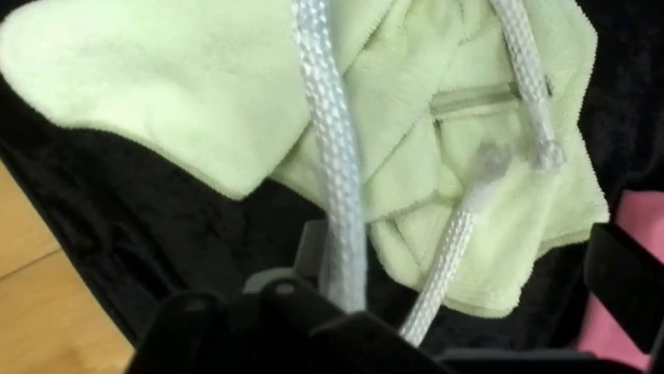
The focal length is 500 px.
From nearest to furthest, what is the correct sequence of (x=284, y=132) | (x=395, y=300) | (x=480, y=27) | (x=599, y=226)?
(x=599, y=226), (x=480, y=27), (x=284, y=132), (x=395, y=300)

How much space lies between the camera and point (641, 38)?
10.61 inches

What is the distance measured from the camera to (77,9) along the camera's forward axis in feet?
0.85

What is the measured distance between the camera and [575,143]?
262 mm

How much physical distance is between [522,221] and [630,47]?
0.385ft

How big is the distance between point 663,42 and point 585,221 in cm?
11.0

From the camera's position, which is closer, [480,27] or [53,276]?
[480,27]

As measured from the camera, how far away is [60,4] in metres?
0.26

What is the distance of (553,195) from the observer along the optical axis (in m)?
0.27

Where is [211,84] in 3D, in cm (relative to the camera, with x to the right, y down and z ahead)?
(-6.2, -5.4, 26.5)

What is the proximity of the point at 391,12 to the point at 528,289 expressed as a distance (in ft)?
0.61

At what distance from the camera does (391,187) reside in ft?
0.76

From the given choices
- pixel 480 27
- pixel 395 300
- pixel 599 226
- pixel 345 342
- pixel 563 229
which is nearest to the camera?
pixel 345 342

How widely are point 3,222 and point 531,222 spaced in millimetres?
298

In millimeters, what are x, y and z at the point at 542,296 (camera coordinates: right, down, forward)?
(129, 67, 303)

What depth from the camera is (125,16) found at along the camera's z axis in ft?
0.86

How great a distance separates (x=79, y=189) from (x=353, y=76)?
171 millimetres

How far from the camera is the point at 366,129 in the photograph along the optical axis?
0.23 meters

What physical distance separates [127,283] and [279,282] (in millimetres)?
214

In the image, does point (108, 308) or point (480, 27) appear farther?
point (108, 308)

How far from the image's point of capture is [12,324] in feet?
1.04

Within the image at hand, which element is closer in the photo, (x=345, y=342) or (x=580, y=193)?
(x=345, y=342)

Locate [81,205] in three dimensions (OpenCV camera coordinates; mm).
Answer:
(-140, 10, 294)
